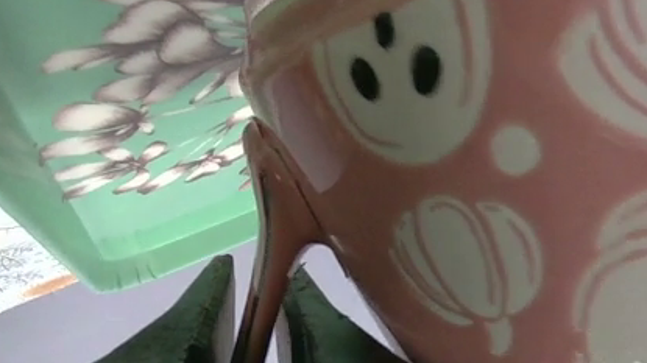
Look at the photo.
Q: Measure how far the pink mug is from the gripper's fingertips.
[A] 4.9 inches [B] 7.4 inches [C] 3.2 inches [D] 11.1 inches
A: C
